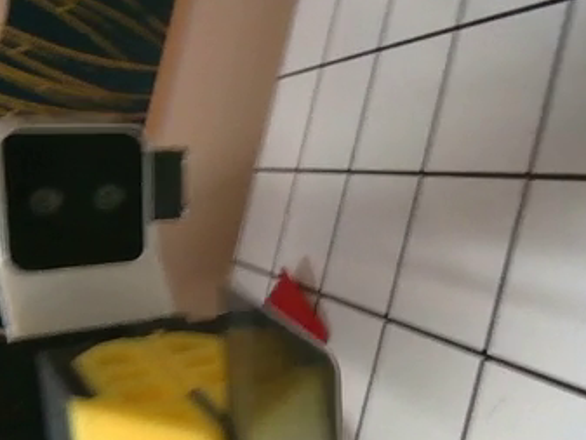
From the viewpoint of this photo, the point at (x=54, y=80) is 0.726 meters away.
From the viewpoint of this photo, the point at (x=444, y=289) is 0.414 meters away.
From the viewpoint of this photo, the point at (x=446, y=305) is 0.409 meters away.
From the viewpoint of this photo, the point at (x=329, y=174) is 0.586 meters away.
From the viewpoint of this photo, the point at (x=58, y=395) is 0.152 meters away.
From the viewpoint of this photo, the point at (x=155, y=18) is 0.763 meters away.
